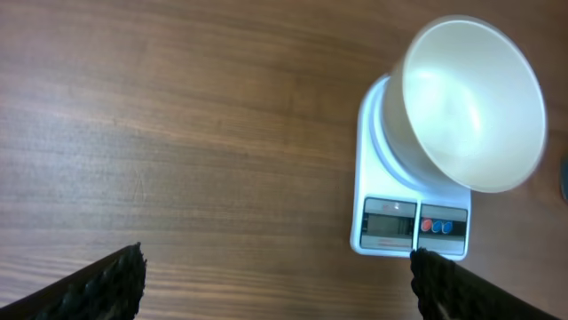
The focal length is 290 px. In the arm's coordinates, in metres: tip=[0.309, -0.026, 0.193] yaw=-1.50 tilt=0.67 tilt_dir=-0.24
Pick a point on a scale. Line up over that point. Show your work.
Scale: pixel (411, 212)
Going straight down, the gripper lands at: (234, 228)
Gap right in the image ≈ 0.196 m
Gap up in the image ≈ 0.018 m
Image right, in the arm's axes = (cos(yaw), sin(yaw)) = (cos(-1.50), sin(-1.50)) = (0.071, -0.997)
Image up, in the arm's axes = (-sin(yaw), cos(yaw)) = (0.997, 0.071)
Move = gap right * image right + gap up * image up = 0.196 * (0.071, -0.997) + 0.018 * (0.997, 0.071) = (0.032, -0.194) m
Target = tip + move = (0.309, -0.026) + (0.032, -0.194) = (0.341, -0.220) m
Distance to move = sqrt(0.032^2 + (-0.194)^2) = 0.197 m
Lined up before moving (within 0.02 m)? 0.197 >= 0.02, so no
